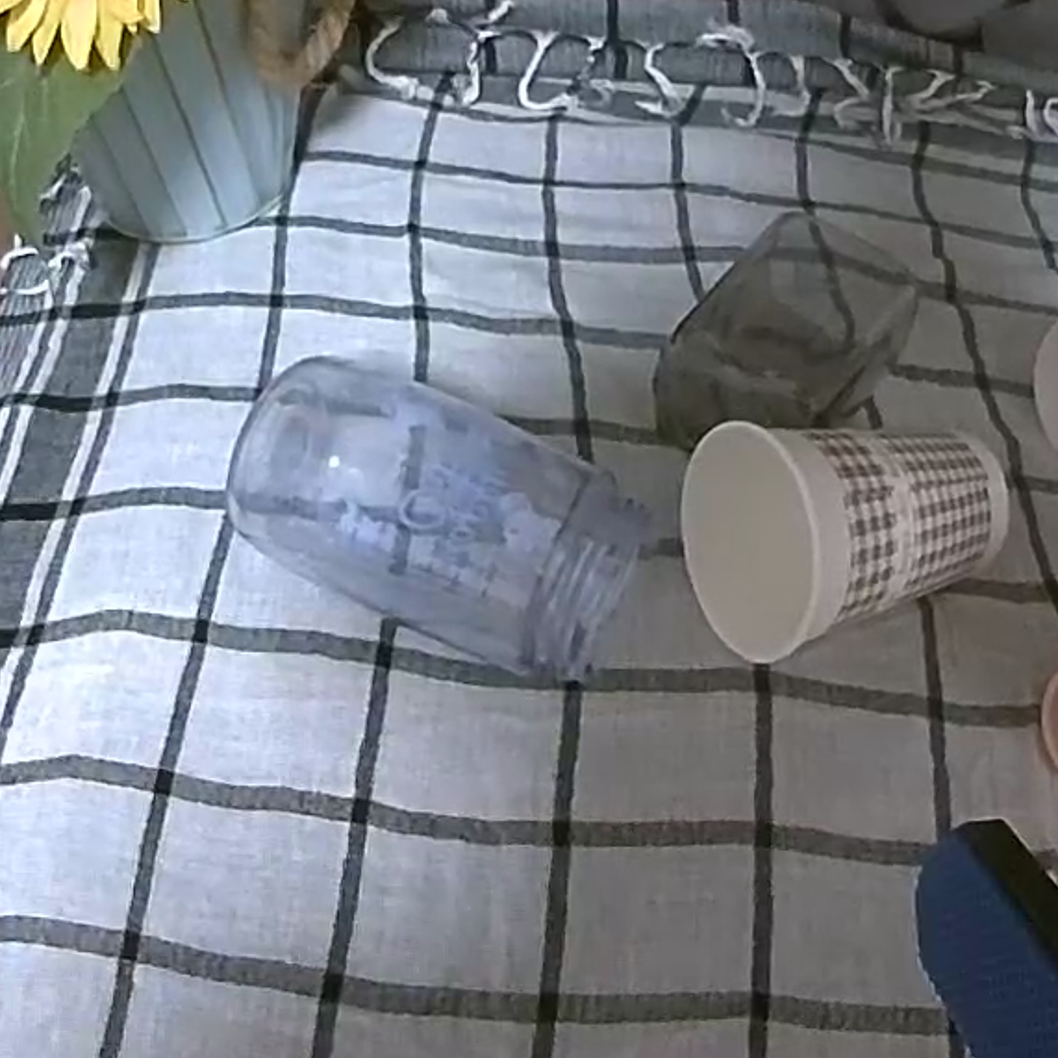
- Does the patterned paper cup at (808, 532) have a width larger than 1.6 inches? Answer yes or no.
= Yes
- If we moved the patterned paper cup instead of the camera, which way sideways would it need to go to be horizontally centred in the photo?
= left
